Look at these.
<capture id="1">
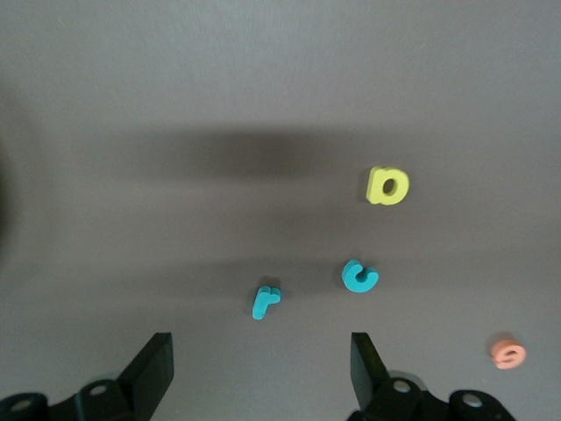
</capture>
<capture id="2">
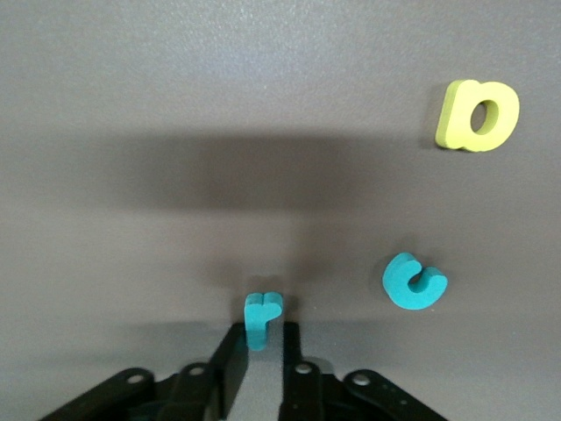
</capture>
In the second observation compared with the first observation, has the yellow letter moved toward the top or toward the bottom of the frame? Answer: Toward the top
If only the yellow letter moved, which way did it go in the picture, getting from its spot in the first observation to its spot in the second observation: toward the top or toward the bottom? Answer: Toward the top
